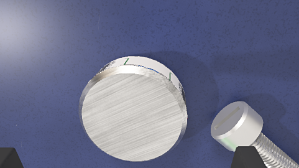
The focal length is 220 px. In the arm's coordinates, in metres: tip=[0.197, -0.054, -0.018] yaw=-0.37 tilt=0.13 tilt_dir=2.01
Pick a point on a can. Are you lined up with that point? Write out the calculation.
Can: at (134, 109)
Going straight down, the gripper lands at: (146, 93)
Error right in the image ≈ -0.009 m
Error up in the image ≈ -0.013 m
Image right, in the arm's axes = (cos(yaw), sin(yaw)) = (cos(-0.37), sin(-0.37)) = (0.932, -0.362)
Image up, in the arm's axes = (-sin(yaw), cos(yaw)) = (0.362, 0.932)
Move = error right · image right + error up · image up = -0.009 · (0.932, -0.362) + (-0.013) · (0.362, 0.932) = (-0.013, -0.009) m
New position = tip + move = (0.197, -0.054) + (-0.013, -0.009) = (0.184, -0.063) m
Length of the move = √((-0.013)² + (-0.009)²) = 0.016 m
Lined up (within 0.02 m)? 0.016 < 0.02, so yes
